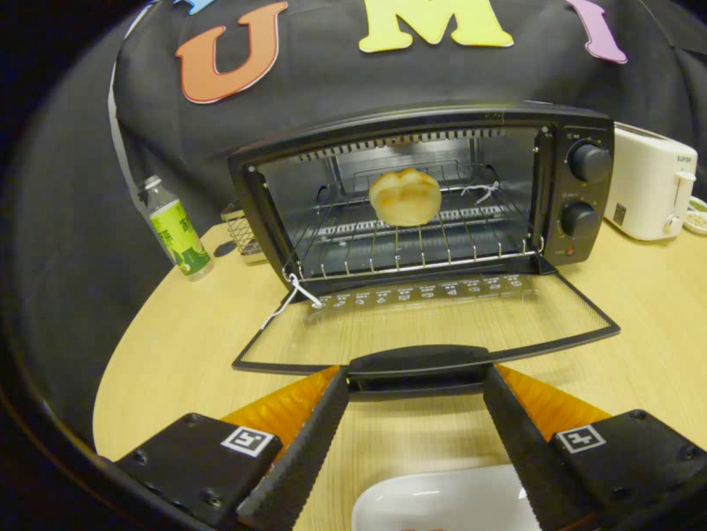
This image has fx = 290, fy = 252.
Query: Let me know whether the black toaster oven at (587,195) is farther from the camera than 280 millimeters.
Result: nope
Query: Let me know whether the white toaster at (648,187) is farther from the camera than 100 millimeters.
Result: yep
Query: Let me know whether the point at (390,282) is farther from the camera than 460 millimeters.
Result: nope
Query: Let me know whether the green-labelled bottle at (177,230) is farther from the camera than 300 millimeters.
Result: yep
